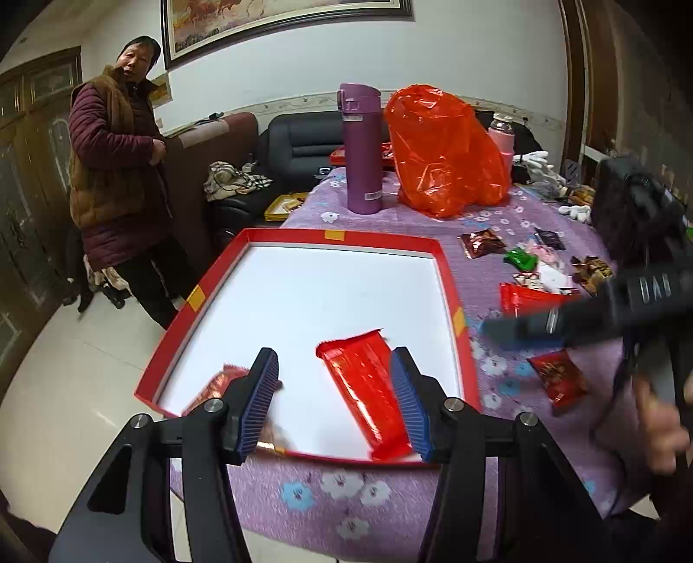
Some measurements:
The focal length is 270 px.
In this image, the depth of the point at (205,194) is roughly 118 centimeters.
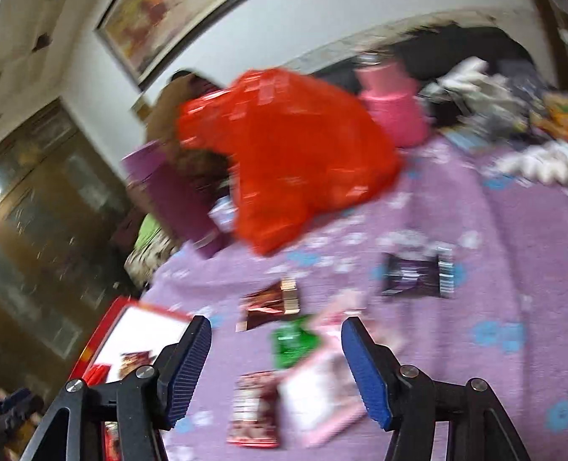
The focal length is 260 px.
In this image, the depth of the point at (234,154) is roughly 31 centimeters.
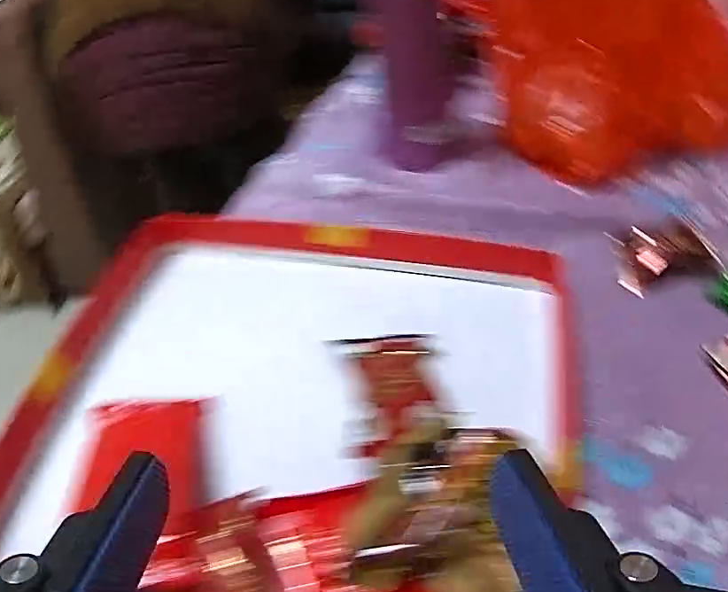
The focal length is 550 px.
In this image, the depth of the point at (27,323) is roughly 142 centimeters.
